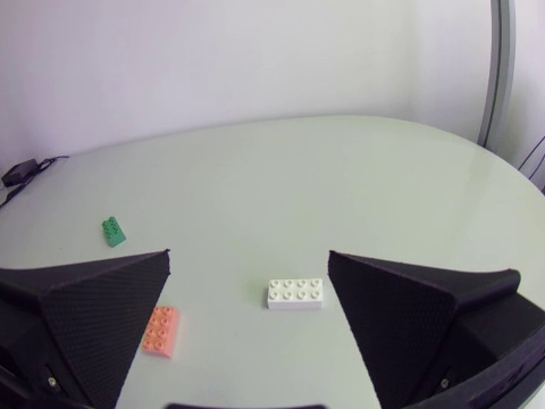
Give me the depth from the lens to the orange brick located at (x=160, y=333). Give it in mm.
The depth is 251 millimeters.

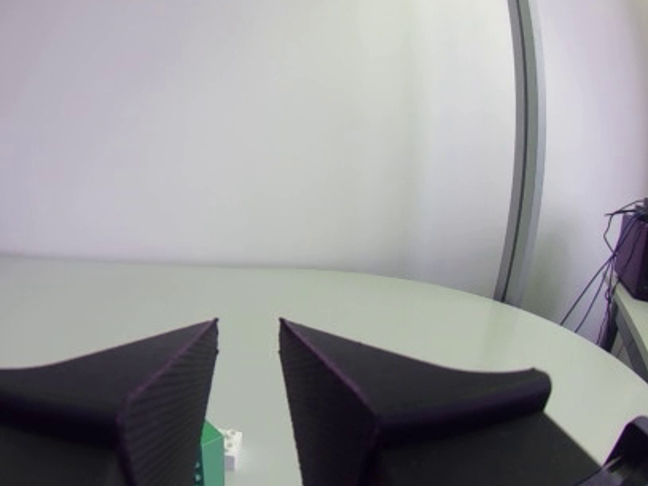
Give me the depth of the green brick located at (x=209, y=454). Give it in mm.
The depth is 207 millimeters.

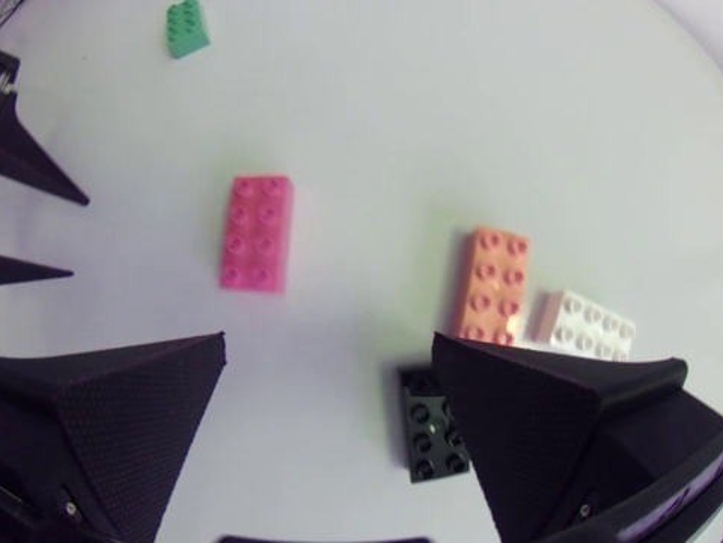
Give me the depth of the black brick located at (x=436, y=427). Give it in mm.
The depth is 154 millimeters.

